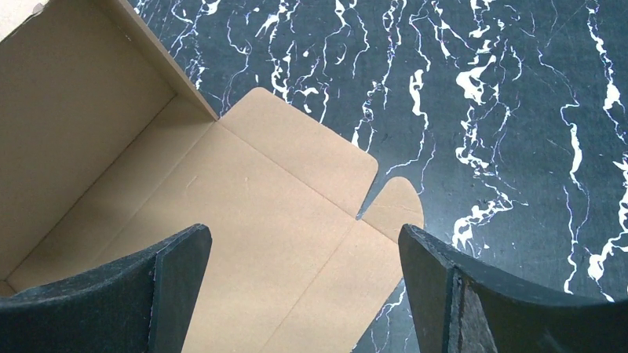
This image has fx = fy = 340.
the box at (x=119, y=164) left/right from fingers: Left by 7.9 inches.
